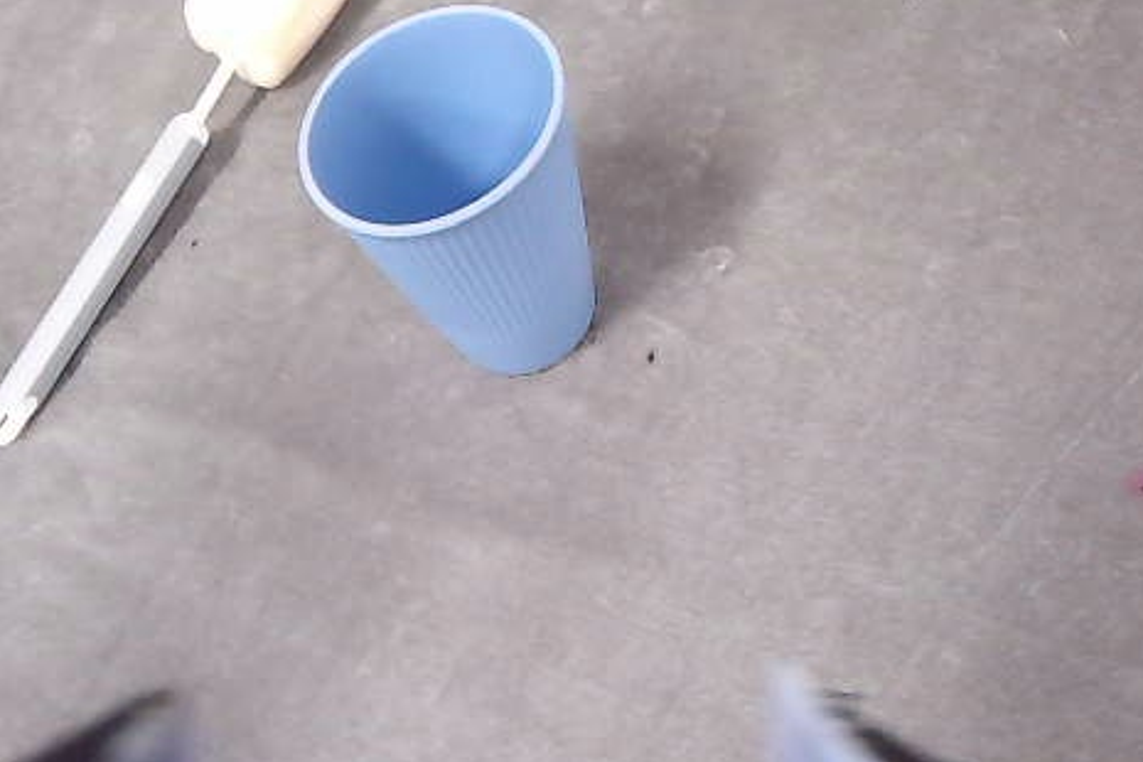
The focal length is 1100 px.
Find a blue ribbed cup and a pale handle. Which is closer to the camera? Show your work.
Blue ribbed cup: pixel (438, 158), depth ≈ 38.6 cm
Pale handle: pixel (183, 138), depth ≈ 49.6 cm
Depths: 38.6 < 49.6
Closer: blue ribbed cup
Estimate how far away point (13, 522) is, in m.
0.451
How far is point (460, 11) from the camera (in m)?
0.339
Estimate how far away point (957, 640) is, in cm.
32.9
